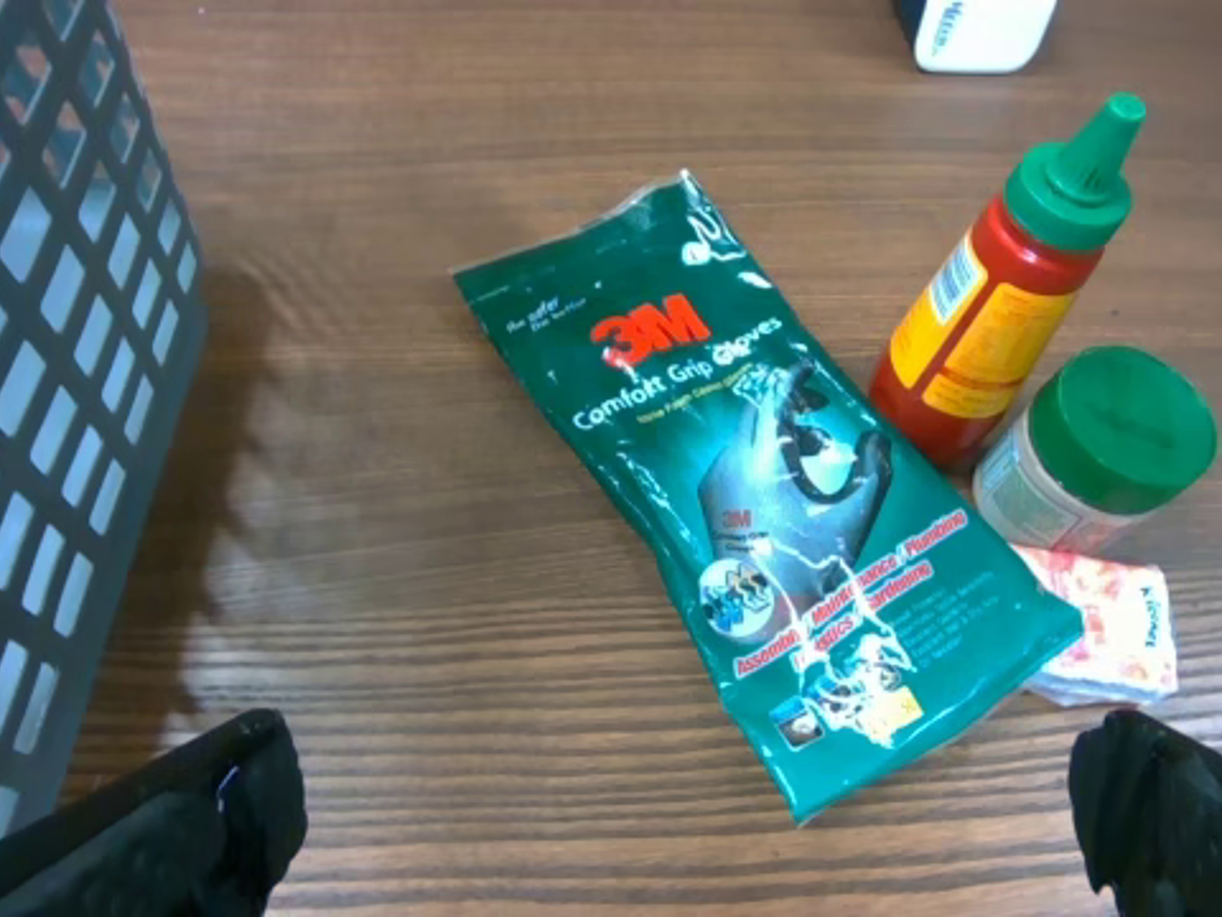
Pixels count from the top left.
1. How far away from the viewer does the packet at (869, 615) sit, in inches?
12.7in
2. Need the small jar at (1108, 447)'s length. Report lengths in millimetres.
93mm
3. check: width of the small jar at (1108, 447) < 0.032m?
no
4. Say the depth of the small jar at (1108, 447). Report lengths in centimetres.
30.8cm
